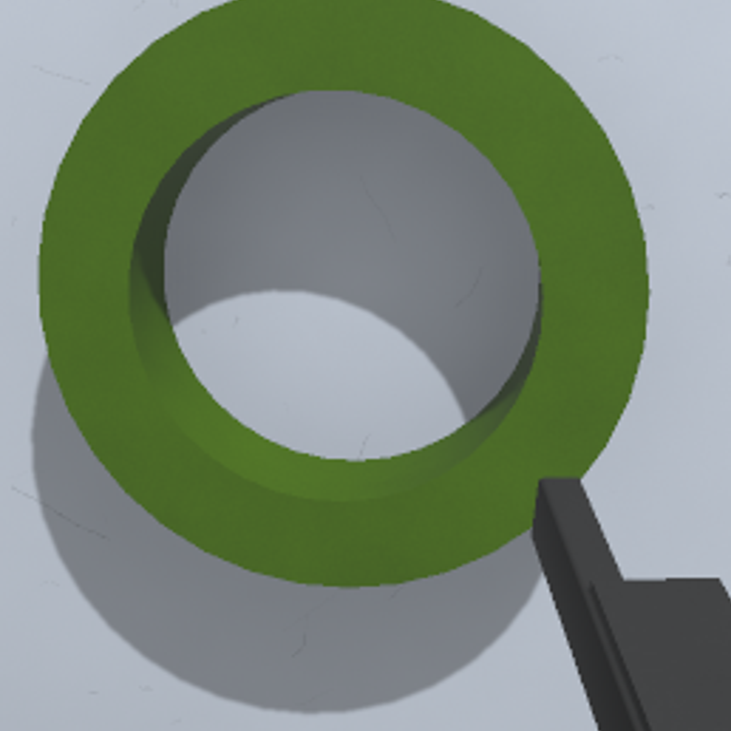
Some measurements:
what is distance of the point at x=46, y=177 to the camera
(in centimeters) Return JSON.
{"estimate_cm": 24.0}
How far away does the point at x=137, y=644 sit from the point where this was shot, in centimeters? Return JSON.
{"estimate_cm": 26.4}
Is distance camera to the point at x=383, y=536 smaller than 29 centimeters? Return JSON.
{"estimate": true}
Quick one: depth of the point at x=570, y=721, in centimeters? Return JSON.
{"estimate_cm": 25.7}
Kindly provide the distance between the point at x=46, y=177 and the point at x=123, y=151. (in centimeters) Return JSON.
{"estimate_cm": 3.5}
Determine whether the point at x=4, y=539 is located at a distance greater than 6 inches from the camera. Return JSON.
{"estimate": true}
